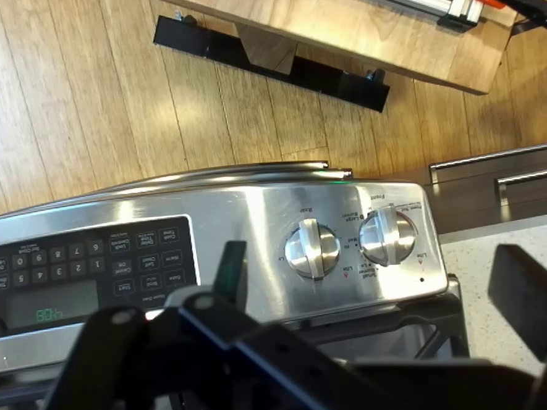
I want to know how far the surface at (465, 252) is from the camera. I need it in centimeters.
43.9
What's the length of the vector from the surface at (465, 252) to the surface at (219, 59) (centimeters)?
100.2
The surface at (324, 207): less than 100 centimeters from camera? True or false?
True
